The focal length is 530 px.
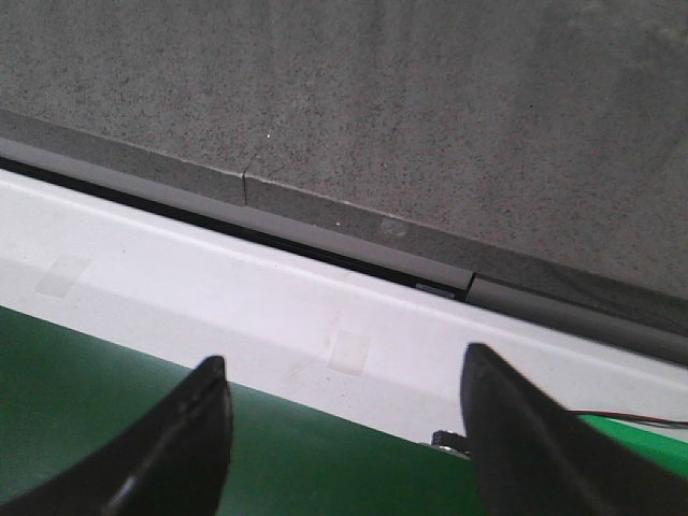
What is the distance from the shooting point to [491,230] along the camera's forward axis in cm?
45.1

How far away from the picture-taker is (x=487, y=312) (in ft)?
1.679

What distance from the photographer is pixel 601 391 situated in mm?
461

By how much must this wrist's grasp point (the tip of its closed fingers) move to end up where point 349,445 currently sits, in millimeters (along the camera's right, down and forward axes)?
(3, 98, 229)

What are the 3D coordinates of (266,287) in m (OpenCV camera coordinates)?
(-0.071, 0.040, 0.505)

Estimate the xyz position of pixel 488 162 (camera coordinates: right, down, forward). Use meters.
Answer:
(0.142, -0.080, 0.510)

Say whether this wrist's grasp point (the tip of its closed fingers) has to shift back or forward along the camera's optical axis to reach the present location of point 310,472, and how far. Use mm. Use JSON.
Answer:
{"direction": "forward", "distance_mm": 218}

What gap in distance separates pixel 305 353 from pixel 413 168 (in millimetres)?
196

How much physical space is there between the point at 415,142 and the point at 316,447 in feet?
1.003

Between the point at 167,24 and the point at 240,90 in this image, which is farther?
the point at 167,24

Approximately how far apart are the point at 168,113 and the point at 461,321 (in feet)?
1.141

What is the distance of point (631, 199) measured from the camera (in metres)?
0.491

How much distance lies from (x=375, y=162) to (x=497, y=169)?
0.116m

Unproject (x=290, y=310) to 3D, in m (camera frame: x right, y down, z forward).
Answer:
(-0.046, 0.060, 0.492)

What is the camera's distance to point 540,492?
74 millimetres

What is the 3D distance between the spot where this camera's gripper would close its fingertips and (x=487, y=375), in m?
0.032

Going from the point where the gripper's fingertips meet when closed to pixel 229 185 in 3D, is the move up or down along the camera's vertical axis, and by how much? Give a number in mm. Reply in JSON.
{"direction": "up", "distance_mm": 87}

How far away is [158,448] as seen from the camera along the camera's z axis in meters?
0.076

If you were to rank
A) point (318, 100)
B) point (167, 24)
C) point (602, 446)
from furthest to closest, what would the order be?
1. point (167, 24)
2. point (318, 100)
3. point (602, 446)

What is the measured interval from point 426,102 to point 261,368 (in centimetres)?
32.4

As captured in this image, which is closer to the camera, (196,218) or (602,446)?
(602,446)

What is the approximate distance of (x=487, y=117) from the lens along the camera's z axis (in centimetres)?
55.8

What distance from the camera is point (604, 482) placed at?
0.214 feet

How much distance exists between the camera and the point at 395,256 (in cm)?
50.9

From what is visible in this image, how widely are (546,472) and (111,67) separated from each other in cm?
59.9

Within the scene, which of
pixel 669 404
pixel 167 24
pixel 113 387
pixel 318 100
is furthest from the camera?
pixel 167 24

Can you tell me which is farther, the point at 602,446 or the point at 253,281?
the point at 253,281
